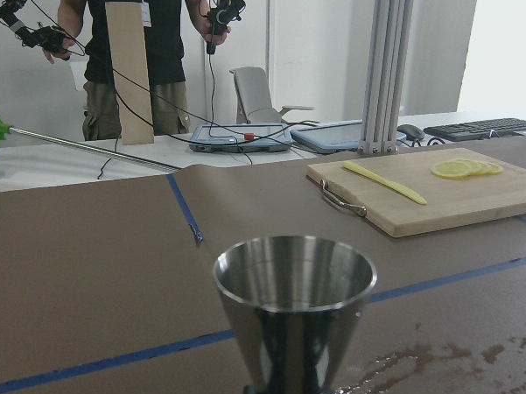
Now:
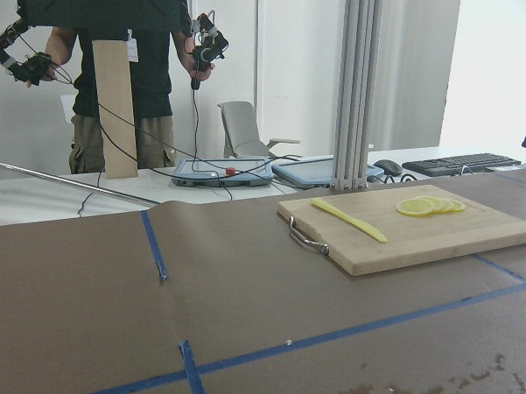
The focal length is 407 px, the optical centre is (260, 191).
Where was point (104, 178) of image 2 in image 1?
[121, 144]
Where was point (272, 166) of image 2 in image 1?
[291, 132]
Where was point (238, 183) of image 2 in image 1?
[257, 149]
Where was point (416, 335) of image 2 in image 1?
[467, 296]
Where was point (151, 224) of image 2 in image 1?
[179, 187]
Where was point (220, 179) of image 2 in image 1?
[239, 144]
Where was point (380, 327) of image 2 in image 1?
[429, 288]
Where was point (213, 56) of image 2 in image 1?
[230, 18]
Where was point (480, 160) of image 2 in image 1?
[504, 125]
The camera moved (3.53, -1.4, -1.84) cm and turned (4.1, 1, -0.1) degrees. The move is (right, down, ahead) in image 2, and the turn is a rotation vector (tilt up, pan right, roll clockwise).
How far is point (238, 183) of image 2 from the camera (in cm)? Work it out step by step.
Same point in image 1: (257, 149)
Lens distortion: small
Corrected for the turn = (257, 149) rotated by (-4.1, -1, 0.1) degrees = (250, 178)
Shift in x = 250 - 238 = 12 px
Pixels from centre = 250 - 260 = -10 px
Depth = (focal length * move right - pixels from centre * move ahead) / shift = (407 * 3.53 - (-10) * (-1.84)) / 12 = (1436.71 - 18.4) / 12 = 1418.31 / 12 = 118.2 cm
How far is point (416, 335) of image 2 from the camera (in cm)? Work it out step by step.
Same point in image 1: (467, 296)
Lens distortion: small
Corrected for the turn = (467, 296) rotated by (-4.1, -1, 0.1) degrees = (462, 327)
Shift in x = 462 - 416 = 46 px
Pixels from centre = 462 - 260 = 202 px
Depth = (focal length * move right - pixels from centre * move ahead) / shift = (407 * 3.53 - 202 * (-1.84)) / 46 = (1436.71 - (-371.68)) / 46 = 1808.39 / 46 = 39.3 cm
